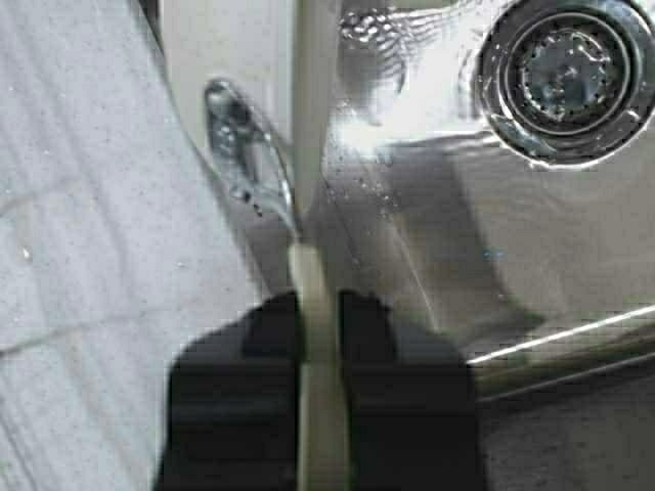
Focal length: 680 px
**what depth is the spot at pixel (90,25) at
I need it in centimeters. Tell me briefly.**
Looks like 36cm.

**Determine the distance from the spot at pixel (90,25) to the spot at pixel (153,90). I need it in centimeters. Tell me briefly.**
About 5cm apart.

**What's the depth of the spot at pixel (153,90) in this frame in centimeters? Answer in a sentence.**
That's 36cm.

